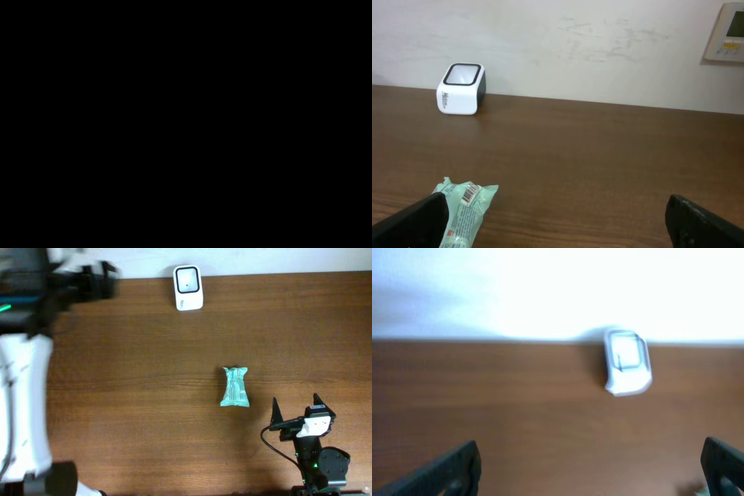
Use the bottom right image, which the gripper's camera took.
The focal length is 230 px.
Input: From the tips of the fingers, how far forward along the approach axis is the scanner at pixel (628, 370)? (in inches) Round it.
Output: approx. 15 in
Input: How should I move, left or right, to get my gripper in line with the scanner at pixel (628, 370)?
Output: right
